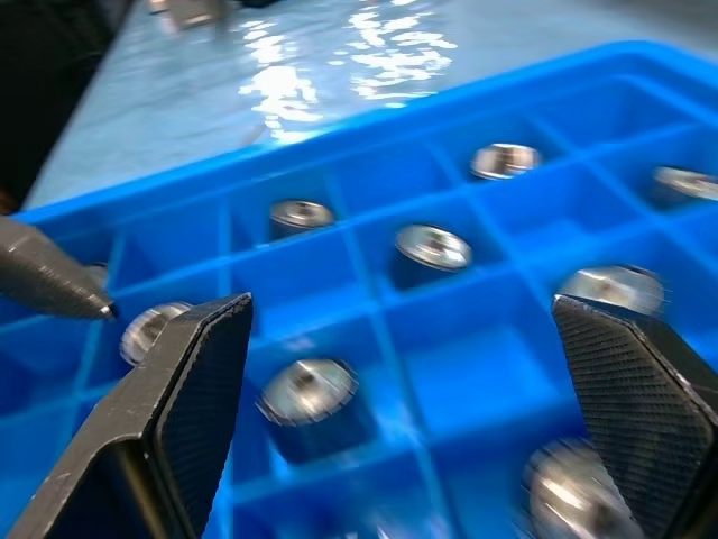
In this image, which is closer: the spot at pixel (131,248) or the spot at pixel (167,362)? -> The spot at pixel (167,362) is the nearer one.
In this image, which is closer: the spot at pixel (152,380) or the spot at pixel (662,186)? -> The spot at pixel (152,380) is the nearer one.
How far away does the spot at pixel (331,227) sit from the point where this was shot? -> Looks like 19.4 centimeters.
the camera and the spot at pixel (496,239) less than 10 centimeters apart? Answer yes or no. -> No
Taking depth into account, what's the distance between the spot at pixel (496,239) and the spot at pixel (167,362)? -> That's roughly 14.4 centimeters.
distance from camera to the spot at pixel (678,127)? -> Depth: 18.5 centimeters.
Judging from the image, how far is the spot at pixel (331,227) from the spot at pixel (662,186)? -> Best guess: 14.0 centimeters.
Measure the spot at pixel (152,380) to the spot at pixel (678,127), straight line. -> Roughly 22.2 centimeters in a straight line.
